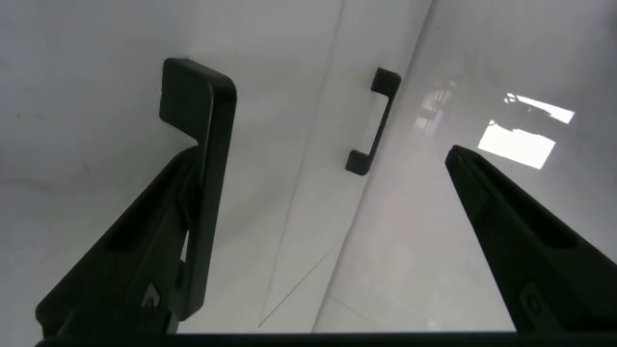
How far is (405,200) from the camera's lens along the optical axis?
0.512 metres

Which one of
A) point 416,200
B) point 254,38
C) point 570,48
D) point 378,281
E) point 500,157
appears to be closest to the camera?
point 254,38

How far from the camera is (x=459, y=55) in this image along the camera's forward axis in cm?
42.3

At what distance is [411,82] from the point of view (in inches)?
18.16

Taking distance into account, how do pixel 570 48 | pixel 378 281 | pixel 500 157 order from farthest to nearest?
pixel 378 281 → pixel 500 157 → pixel 570 48

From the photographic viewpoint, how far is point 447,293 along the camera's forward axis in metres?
0.518

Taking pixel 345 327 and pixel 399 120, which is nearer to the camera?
pixel 399 120

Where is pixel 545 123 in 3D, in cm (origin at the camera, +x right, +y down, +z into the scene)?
(30.1, -7.4, 39.9)

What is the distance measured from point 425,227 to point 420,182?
0.250ft

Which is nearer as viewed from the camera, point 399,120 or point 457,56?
point 457,56

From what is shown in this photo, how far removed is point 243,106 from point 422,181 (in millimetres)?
381

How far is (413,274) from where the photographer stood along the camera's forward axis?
0.539 metres

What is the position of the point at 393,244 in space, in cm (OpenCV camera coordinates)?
(14.6, 10.8, 54.2)

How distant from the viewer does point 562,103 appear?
1.263 ft

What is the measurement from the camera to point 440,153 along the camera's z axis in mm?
468

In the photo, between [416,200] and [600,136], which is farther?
[416,200]

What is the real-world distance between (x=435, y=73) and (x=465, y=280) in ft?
1.058

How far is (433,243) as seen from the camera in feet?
1.669

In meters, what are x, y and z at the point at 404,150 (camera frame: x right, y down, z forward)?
(0.149, -0.048, 0.491)

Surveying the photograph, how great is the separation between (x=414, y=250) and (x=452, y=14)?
0.356m

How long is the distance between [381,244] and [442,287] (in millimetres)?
119

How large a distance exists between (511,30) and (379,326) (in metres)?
0.523

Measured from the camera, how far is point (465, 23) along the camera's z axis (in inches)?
16.15
